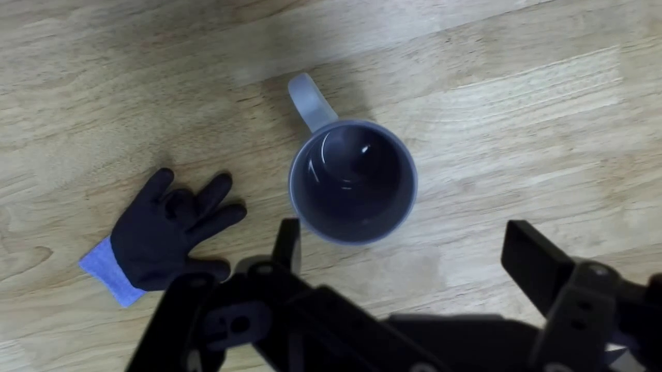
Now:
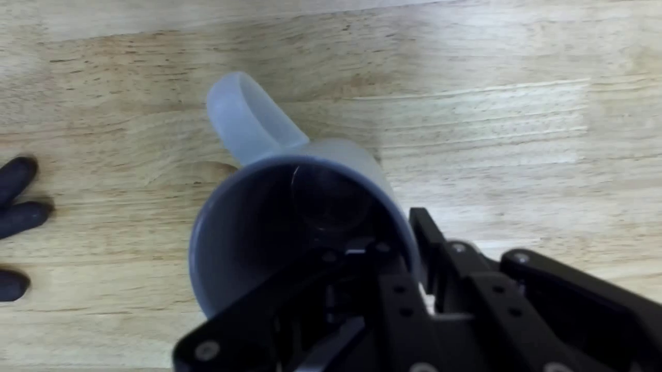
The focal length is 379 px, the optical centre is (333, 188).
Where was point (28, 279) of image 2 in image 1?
[228, 263]
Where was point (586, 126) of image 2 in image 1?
[622, 77]
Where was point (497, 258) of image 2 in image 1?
[572, 181]
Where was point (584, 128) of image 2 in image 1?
[621, 78]
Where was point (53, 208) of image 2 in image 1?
[245, 207]
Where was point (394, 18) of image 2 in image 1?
[480, 28]
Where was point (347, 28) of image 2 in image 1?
[449, 40]
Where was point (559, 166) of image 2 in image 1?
[607, 107]
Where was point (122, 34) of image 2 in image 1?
[288, 73]
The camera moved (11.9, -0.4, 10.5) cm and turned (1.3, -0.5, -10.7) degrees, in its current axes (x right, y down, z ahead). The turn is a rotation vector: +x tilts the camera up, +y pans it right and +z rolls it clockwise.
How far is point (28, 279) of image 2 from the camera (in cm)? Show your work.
In image 1: (228, 263)
Lens distortion: small
With the camera's turn undone = (228, 263) rotated by (-1.3, 0.5, 10.7) degrees = (218, 251)
Disparity in x = 218 − 28 = 190 px
Pixels from centre = 218 − 333 = -115 px
Depth = (focal length × move right − pixels from centre × move ahead) / disparity = (379 × 11.9 − (-115) × 10.5) / 190 = (4510.1 − (-1207.5)) / 190 = 5717.6 / 190 = 30.1 cm
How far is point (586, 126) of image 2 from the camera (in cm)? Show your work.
In image 1: (622, 77)
Lens distortion: small
With the camera's turn undone = (622, 77) rotated by (-1.3, 0.5, 10.7) degrees = (641, 141)
Disparity in x = 641 − 586 = 55 px
Pixels from centre = 641 − 333 = 308 px
Depth = (focal length × move right − pixels from centre × move ahead) / disparity = (379 × 11.9 − 308 × 10.5) / 55 = (4510.1 − 3234) / 55 = 1276.1 / 55 = 23.2 cm
